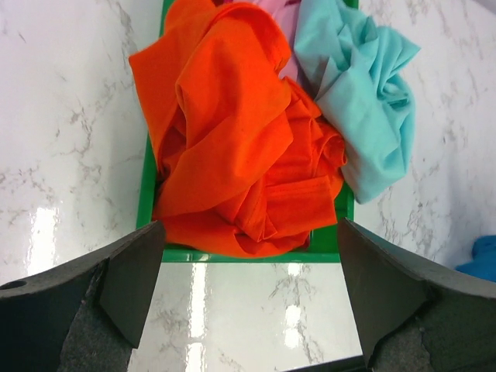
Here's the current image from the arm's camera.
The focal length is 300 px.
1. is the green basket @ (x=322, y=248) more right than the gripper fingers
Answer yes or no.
yes
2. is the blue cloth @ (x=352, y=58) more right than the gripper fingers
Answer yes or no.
yes
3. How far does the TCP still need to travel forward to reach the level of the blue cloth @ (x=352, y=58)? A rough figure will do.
17 cm
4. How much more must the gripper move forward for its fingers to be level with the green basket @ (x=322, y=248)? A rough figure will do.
9 cm
